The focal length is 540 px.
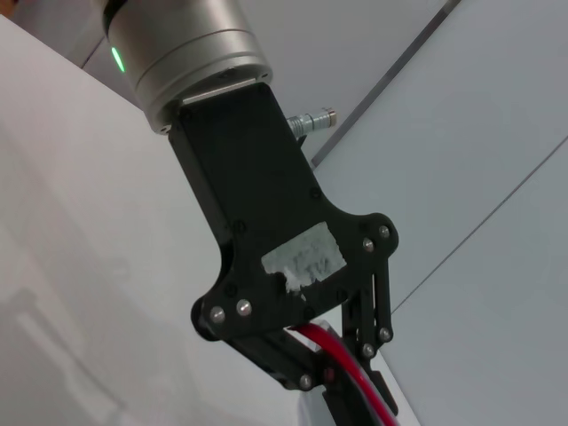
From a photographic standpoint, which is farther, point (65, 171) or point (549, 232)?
point (549, 232)

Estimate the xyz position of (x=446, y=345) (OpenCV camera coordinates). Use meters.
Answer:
(0.214, 0.179, 0.738)

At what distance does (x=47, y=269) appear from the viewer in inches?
15.26

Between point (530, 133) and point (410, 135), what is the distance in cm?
20.0

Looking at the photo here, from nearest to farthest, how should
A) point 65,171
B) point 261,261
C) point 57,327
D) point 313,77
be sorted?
point 261,261
point 57,327
point 65,171
point 313,77

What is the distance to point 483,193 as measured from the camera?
777mm

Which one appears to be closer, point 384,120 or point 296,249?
point 296,249

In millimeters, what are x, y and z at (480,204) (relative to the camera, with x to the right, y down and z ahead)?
(273, -14, 773)

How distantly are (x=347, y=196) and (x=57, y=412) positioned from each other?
2.323 ft

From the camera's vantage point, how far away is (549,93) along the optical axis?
0.758 meters

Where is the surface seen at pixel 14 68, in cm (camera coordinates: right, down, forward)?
(-28.3, -15.0, 55.8)

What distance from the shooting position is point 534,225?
0.710m

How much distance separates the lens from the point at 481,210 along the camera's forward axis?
0.770 m

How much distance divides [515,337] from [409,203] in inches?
10.43

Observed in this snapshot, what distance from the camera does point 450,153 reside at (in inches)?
33.03

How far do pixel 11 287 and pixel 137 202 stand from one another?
20.0cm

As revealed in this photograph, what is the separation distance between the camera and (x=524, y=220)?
0.721 meters

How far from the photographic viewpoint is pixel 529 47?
2.645 ft

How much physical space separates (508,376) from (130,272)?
48.3 cm

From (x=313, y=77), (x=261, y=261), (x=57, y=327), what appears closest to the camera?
(x=261, y=261)

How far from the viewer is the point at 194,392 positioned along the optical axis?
15.95 inches

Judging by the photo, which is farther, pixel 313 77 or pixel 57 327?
pixel 313 77

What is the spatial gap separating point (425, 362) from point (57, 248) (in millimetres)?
531
